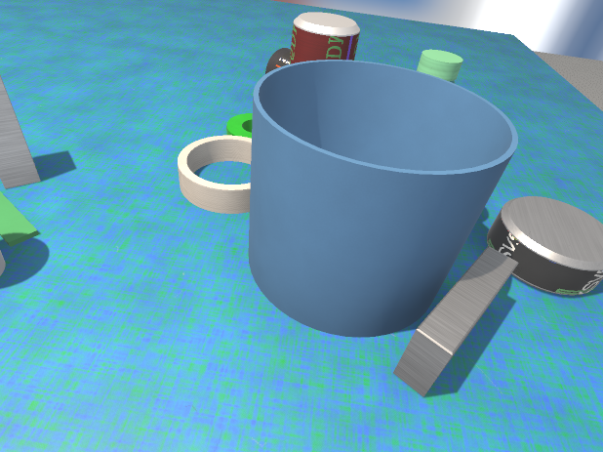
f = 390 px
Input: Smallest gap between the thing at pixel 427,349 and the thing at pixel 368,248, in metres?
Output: 0.008
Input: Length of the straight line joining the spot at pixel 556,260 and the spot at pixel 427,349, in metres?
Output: 0.142
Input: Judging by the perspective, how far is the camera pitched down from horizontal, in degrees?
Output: 40
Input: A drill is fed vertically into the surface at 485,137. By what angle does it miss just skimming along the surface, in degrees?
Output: 0
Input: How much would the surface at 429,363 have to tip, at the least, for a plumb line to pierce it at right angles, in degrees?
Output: 90
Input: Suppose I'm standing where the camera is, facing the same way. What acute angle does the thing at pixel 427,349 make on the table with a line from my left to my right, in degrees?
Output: 48
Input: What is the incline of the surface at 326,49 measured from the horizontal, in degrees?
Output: 90
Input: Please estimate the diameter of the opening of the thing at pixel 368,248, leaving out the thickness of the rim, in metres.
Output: 0.139
